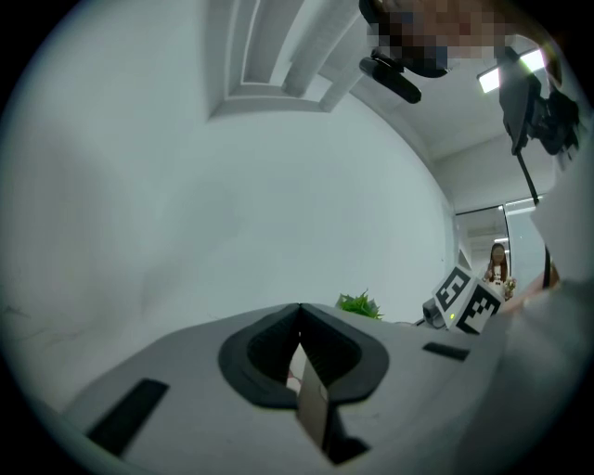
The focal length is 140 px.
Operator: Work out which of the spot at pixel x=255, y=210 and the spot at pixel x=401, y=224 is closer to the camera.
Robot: The spot at pixel x=255, y=210
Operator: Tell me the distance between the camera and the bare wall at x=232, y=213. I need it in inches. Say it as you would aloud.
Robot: Seventeen inches
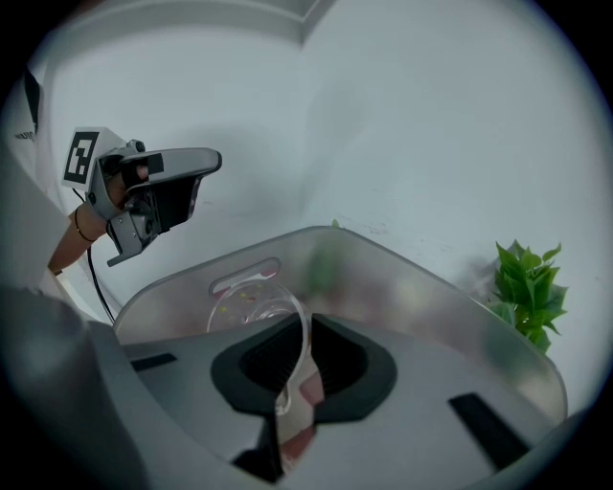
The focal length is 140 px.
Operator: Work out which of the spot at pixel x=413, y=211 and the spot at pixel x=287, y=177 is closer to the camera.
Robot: The spot at pixel x=413, y=211
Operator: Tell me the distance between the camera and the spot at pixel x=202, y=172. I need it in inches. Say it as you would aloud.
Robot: Five inches
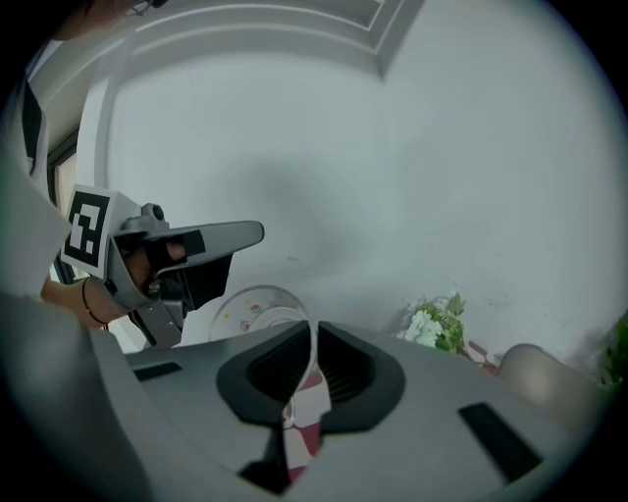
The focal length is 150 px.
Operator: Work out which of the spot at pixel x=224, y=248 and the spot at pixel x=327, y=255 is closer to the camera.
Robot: The spot at pixel x=224, y=248
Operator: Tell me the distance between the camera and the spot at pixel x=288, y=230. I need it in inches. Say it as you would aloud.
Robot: Sixteen inches
